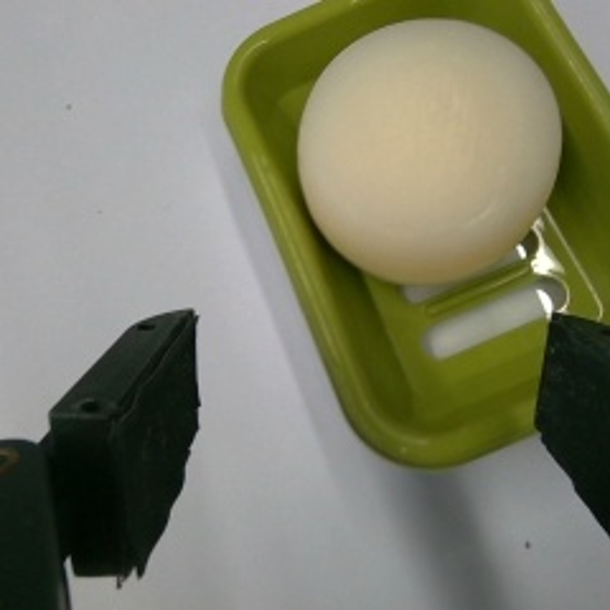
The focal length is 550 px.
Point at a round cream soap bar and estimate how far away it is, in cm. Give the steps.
Pixel: (428, 146)
Edges: (298, 152), (560, 152)
Apparent size = 560 − 298 = 262 px
True size ≈ 6.4 cm
Depth = focal length × true size ÷ apparent size = 550 × 6.4 ÷ 262 = 13.4 cm
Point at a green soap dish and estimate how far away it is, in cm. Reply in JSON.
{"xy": [387, 382], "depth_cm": 14.3}
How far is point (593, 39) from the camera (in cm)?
18.2
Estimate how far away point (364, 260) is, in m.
0.138
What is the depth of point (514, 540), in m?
0.150
